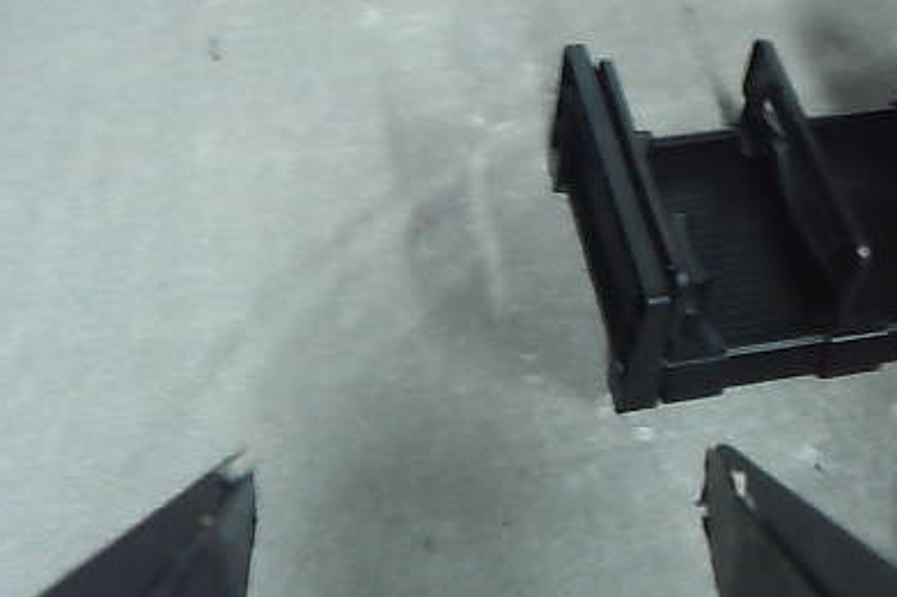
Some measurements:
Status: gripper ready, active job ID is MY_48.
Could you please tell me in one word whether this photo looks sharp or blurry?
Blurry
What side-to-side motion aligns the claw with the rack at (744, 253)? Use cm. Reply in plain English.
10.8 cm to the right, approximately.
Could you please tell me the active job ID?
The active job ID is MY_48.
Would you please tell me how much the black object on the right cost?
I can't tell from the photo.
Distance from the jaw tips to the rack at (744, 253) along the approach axis? Use cm. Reply in plain English.
29.9 cm in the pointing direction.
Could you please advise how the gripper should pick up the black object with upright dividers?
Line the jaws up with one of its upright panels and close them gently before lifting.
